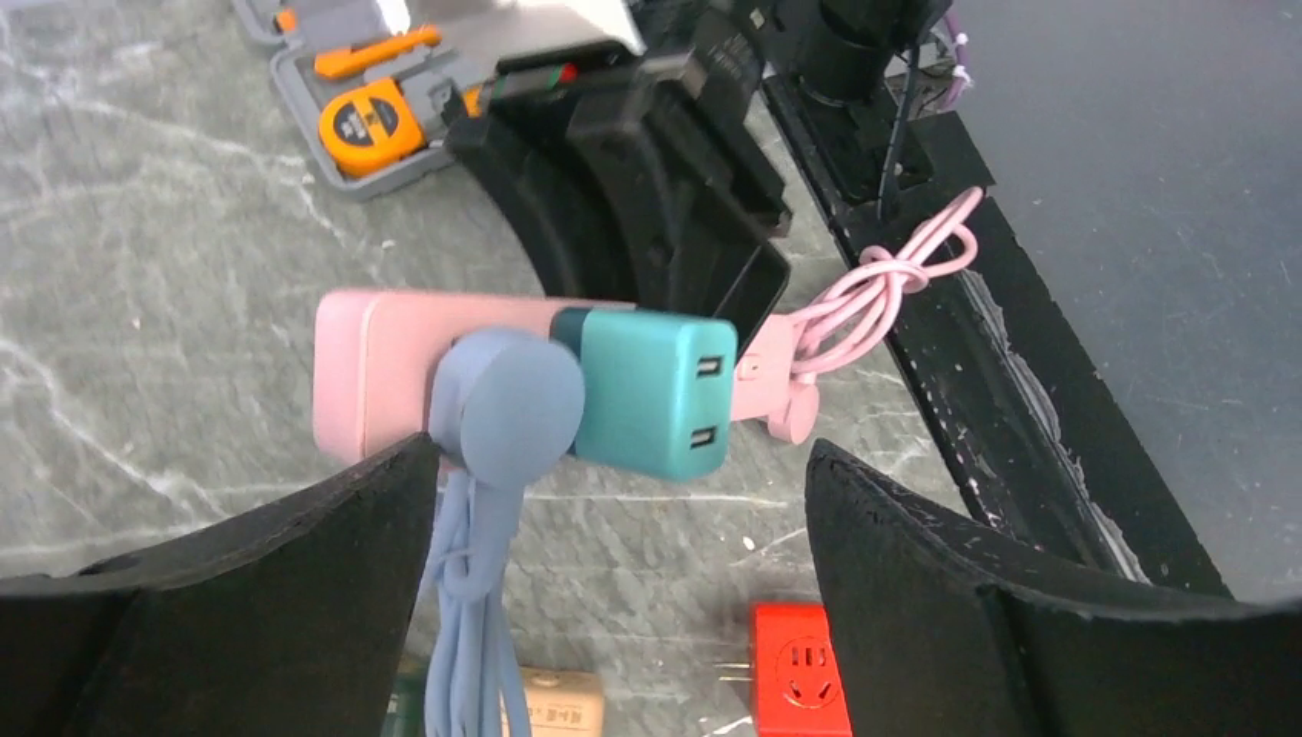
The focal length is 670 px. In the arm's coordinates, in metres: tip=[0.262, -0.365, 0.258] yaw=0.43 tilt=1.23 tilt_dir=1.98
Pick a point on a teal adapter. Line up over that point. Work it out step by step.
Teal adapter: pixel (657, 360)
Where the gripper would land: (622, 547)
Offset right in the picture ≈ 0.008 m
Offset up in the picture ≈ 0.023 m
Picture right, in the arm's axes = (cos(yaw), sin(yaw)) = (cos(0.43), sin(0.43)) = (0.909, 0.417)
Picture up, in the arm's axes = (-sin(yaw), cos(yaw)) = (-0.417, 0.909)
Move = offset right × picture right + offset up × picture up = 0.008 × (0.909, 0.417) + 0.023 × (-0.417, 0.909) = (-0.002, 0.024) m
New position = tip + move = (0.262, -0.365) + (-0.002, 0.024) = (0.260, -0.341) m
Length of the move = √((-0.002)² + 0.024²) = 0.024 m
Lined up to begin with (within 0.02 m)? 0.024 ≥ 0.02, so no
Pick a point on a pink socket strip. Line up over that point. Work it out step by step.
Pink socket strip: pixel (386, 330)
Where the gripper would land: (622, 547)
Offset right in the picture ≈ -0.052 m
Offset up in the picture ≈ 0.023 m
Picture right, in the arm's axes = (cos(yaw), sin(yaw)) = (cos(0.43), sin(0.43)) = (0.909, 0.417)
Picture up, in the arm's axes = (-sin(yaw), cos(yaw)) = (-0.417, 0.909)
Move = offset right × picture right + offset up × picture up = -0.052 × (0.909, 0.417) + 0.023 × (-0.417, 0.909) = (-0.057, -0.001) m
New position = tip + move = (0.262, -0.365) + (-0.057, -0.001) = (0.205, -0.366) m
Length of the move = √((-0.057)² + (-0.001)²) = 0.057 m
Lined up to begin with (within 0.02 m)? 0.057 ≥ 0.02, so no
